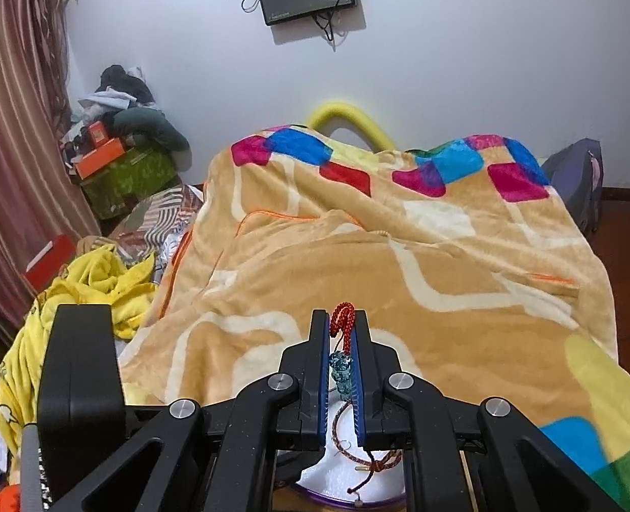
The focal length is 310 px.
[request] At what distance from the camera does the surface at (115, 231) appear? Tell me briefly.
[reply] Close to 1.084 metres.
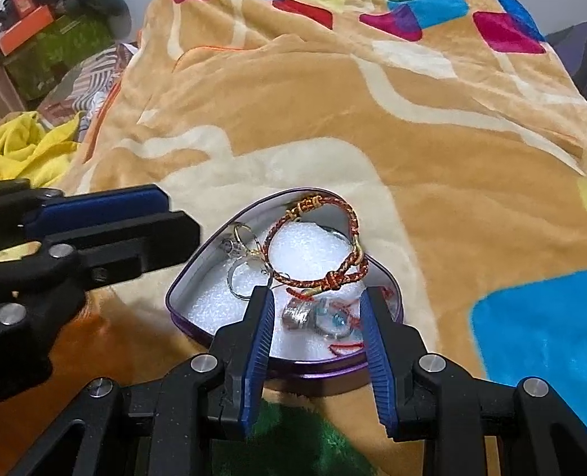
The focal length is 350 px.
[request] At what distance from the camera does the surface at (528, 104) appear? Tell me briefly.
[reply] Close to 0.345 metres.
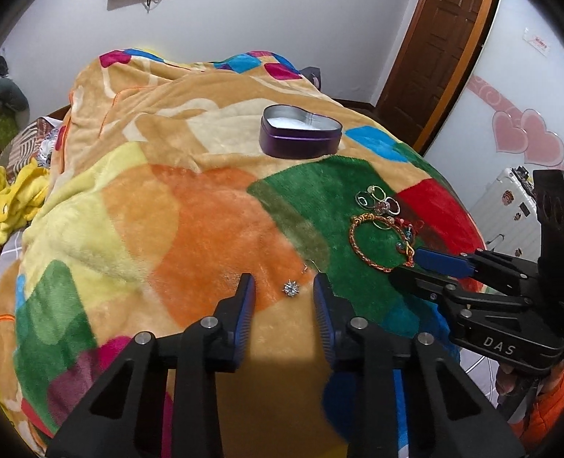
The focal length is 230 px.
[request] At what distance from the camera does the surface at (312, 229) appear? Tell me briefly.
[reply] Close to 0.174 metres.
